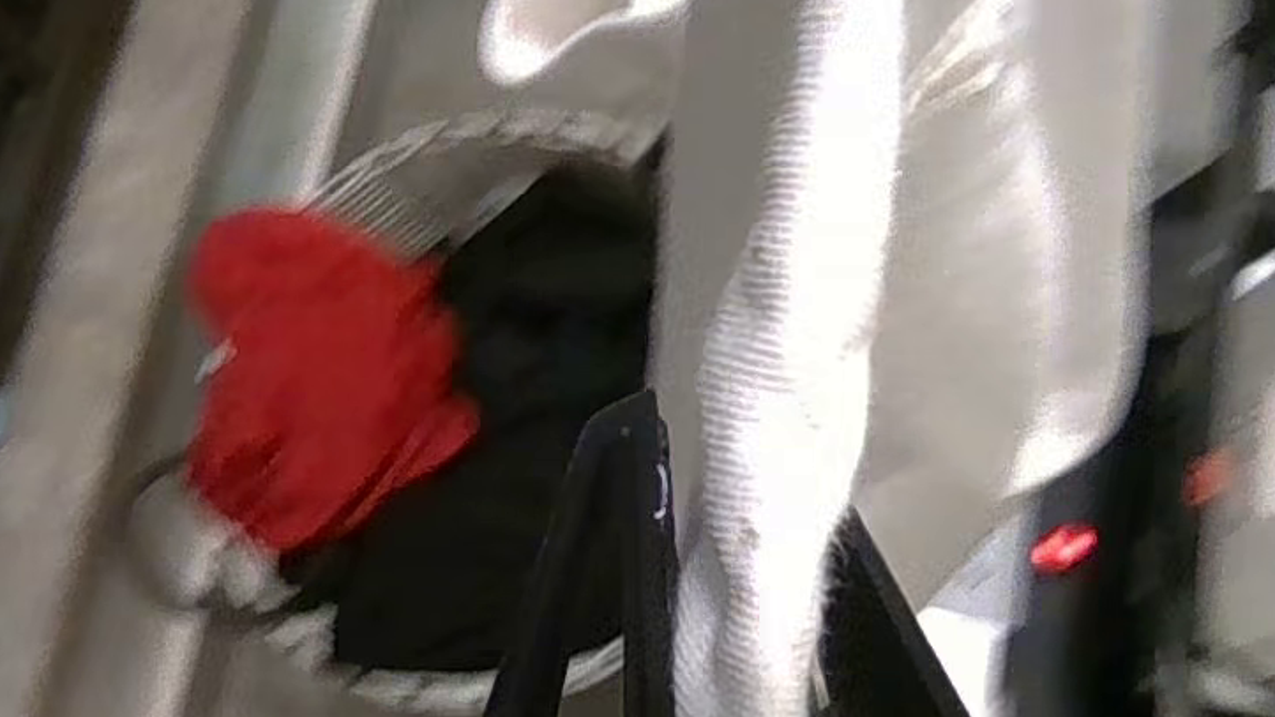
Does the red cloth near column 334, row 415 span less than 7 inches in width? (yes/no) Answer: yes
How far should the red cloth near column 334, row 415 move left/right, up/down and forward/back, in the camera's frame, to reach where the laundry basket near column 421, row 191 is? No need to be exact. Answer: 1 inch to the right, 6 inches up, 3 inches forward
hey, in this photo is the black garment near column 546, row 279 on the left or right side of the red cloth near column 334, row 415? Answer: right
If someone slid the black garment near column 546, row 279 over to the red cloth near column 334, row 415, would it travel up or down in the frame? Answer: down
